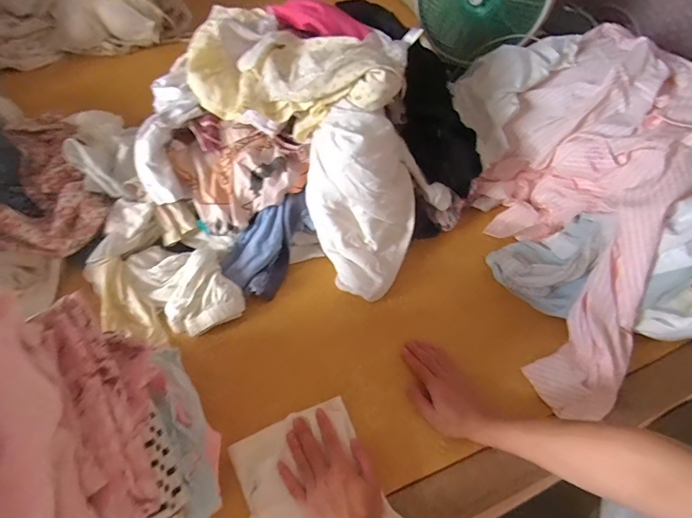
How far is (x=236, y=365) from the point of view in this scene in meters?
0.57

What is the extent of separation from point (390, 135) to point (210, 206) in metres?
0.32

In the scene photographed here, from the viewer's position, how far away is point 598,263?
1.812 ft

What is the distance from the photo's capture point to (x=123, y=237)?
61.3 cm

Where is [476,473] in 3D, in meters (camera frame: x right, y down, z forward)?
(0.171, 0.282, 0.492)

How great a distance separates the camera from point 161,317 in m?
0.58

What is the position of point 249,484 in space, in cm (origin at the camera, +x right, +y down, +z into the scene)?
(-11.8, 27.6, 46.0)

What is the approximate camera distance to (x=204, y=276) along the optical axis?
1.903 feet

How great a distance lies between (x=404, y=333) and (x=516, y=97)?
1.605ft

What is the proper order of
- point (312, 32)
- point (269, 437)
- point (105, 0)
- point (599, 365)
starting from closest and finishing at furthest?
point (269, 437)
point (599, 365)
point (312, 32)
point (105, 0)

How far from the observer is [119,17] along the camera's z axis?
1.00 meters

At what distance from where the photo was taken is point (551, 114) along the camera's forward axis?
26.91 inches

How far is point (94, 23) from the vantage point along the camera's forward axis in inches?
38.85

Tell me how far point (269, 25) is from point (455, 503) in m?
0.76

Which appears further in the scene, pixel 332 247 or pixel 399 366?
pixel 332 247

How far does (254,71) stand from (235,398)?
0.50 m

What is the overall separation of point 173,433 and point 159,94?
57.6cm

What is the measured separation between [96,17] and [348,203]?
93.1 centimetres

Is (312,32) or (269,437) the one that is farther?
(312,32)

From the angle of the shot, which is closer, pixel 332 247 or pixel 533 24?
pixel 332 247

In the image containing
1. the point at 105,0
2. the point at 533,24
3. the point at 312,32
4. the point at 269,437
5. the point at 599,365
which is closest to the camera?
the point at 269,437

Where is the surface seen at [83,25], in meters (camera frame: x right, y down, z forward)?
(-0.685, -0.612, 0.983)

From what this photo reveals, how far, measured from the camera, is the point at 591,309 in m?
0.56
